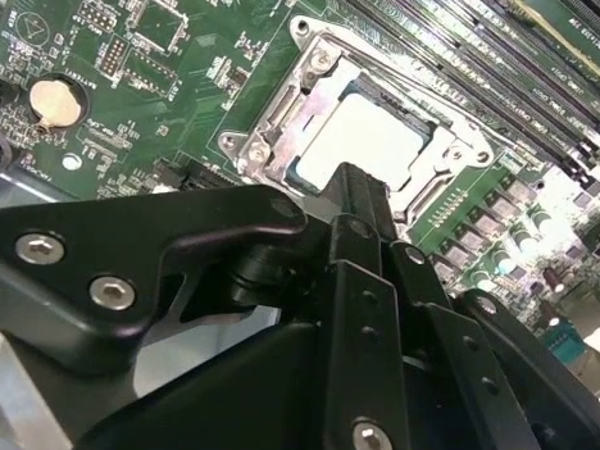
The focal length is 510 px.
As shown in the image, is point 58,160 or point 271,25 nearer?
point 271,25

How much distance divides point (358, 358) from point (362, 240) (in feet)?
0.154

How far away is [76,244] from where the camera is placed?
0.251 feet

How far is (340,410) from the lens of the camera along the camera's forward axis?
65mm

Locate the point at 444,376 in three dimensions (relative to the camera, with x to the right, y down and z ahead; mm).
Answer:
(25, 26, 86)

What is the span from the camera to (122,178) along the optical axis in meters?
0.230

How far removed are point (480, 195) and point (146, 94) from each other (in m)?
0.153

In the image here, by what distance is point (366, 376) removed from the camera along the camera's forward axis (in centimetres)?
7.3

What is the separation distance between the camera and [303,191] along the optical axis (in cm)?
22.4

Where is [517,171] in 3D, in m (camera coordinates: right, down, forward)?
(0.098, -0.024, 0.223)

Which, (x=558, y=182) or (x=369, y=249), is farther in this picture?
(x=558, y=182)

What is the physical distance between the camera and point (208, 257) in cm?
9.7

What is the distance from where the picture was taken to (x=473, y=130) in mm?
211

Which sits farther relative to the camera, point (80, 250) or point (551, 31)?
point (551, 31)

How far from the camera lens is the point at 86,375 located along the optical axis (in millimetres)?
71

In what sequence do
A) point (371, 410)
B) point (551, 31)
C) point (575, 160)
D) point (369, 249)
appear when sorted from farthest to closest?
point (575, 160), point (551, 31), point (369, 249), point (371, 410)

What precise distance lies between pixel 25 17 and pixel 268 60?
0.094 meters

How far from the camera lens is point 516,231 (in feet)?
0.784

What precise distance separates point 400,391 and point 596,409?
4.8cm

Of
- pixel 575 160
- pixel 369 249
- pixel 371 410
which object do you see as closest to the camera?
pixel 371 410

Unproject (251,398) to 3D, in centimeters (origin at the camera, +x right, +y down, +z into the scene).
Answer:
(-0.7, 2.4, 7.0)

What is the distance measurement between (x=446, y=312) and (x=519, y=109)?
5.51 inches

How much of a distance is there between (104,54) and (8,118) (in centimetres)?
5.3
